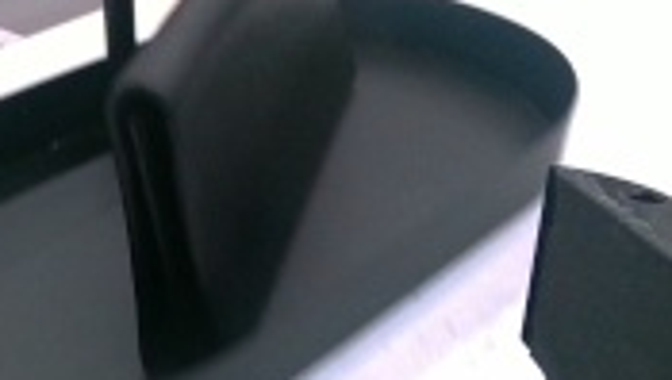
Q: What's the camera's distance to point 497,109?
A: The camera is 37.0 centimetres from point 497,109.
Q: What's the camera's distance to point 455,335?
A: The camera is 26.2 centimetres from point 455,335.
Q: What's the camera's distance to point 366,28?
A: The camera is 40.5 centimetres from point 366,28.
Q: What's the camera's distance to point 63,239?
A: The camera is 28.3 centimetres from point 63,239.
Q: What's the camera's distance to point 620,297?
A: The camera is 9.6 centimetres from point 620,297.
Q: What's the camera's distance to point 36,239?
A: The camera is 28.2 centimetres from point 36,239.
